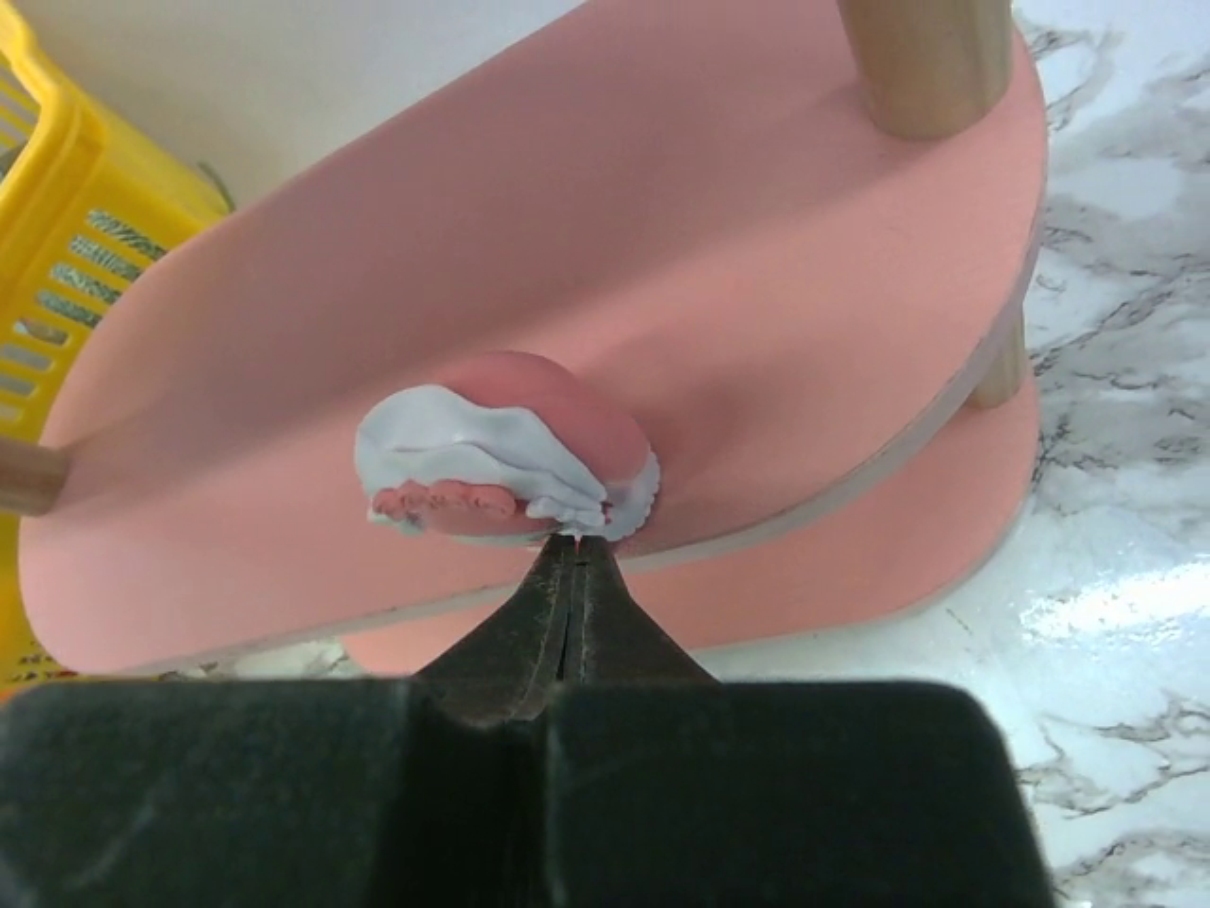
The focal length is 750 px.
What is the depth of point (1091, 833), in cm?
26.6
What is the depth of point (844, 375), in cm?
15.7
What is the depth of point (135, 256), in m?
0.363
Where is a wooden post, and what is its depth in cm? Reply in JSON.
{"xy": [934, 57], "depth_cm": 14.3}
